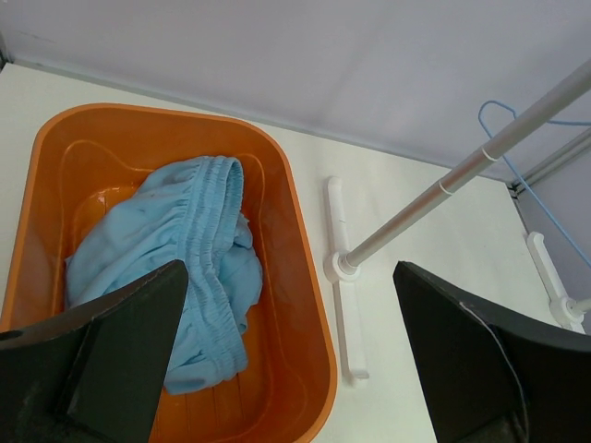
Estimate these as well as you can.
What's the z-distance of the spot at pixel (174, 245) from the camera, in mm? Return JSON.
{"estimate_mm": 428}
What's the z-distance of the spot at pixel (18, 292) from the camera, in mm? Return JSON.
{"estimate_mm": 296}
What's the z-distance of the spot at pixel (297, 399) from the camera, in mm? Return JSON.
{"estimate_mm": 389}
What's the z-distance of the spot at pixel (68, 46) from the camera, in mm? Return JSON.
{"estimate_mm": 594}
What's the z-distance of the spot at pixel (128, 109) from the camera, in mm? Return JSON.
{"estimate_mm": 411}
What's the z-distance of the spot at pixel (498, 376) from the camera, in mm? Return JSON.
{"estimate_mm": 76}
